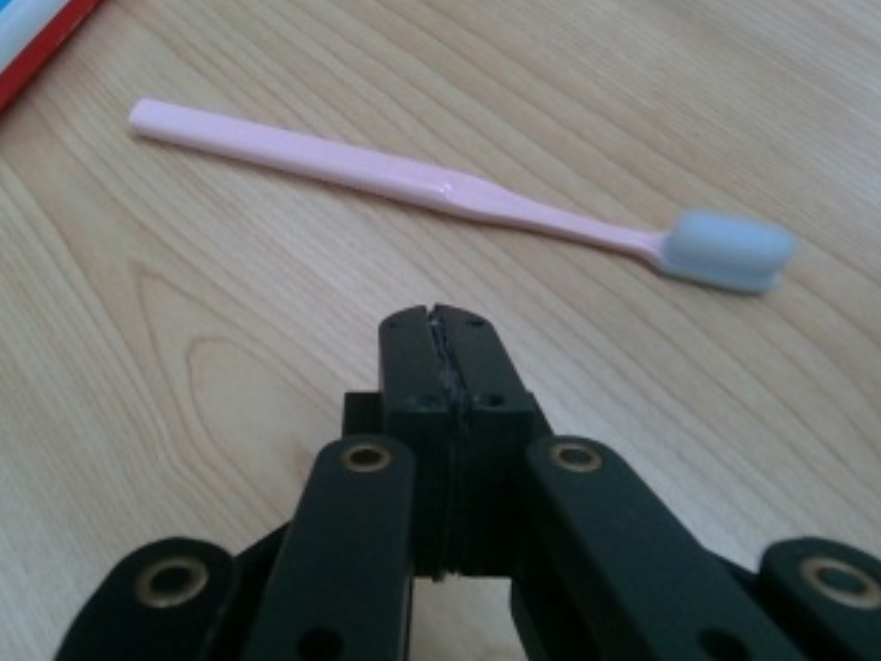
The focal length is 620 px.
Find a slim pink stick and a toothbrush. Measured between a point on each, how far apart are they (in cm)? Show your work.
Slim pink stick: pixel (430, 187), depth ≈ 16.9 cm
Toothbrush: pixel (724, 252), depth ≈ 14.8 cm
Difference across the image ≈ 7.2 cm
Depth difference = 16.9 - 14.8 = 2.1 cm
Distance = √(difference across the image² + depth difference²) = √(7.2² + 2.1²) = 7.5 cm
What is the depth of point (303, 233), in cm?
17.3
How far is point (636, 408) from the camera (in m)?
0.145
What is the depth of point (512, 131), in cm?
18.4
